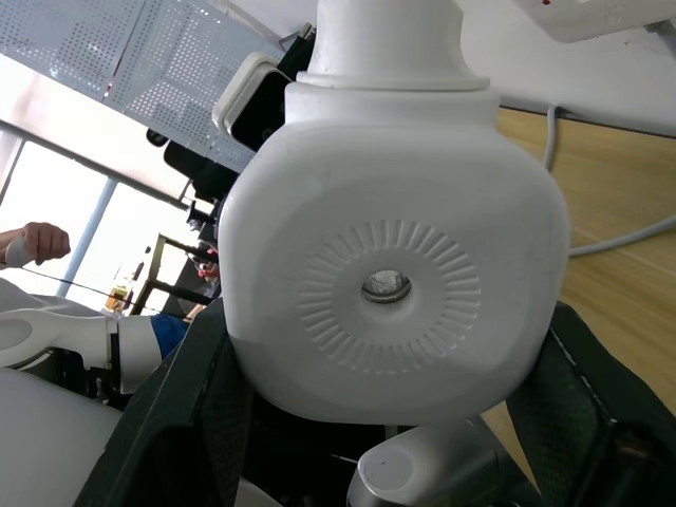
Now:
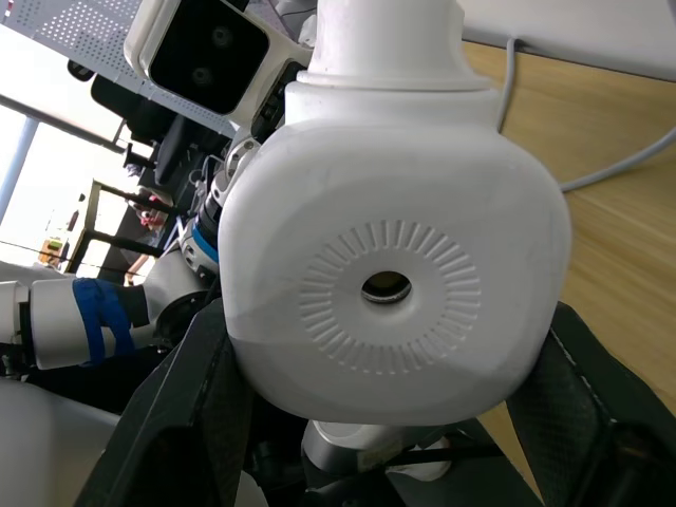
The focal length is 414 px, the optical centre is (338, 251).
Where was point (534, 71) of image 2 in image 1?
[576, 136]
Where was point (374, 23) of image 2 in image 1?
moved
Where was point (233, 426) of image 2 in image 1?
on the gripper
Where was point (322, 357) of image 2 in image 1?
moved
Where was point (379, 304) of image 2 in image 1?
moved
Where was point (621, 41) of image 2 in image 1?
[657, 109]
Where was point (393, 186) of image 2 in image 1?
moved
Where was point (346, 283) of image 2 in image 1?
moved
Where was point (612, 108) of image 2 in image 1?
[653, 169]
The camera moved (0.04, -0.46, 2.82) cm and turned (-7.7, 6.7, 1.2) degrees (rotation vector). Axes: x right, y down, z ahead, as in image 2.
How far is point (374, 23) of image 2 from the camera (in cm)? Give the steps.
In image 1: it moved, so can't triangulate
Depth ≈ 6.2 cm
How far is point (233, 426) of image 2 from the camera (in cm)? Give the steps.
In image 1: it moves with the camera, so can't triangulate
Depth ≈ 7.3 cm
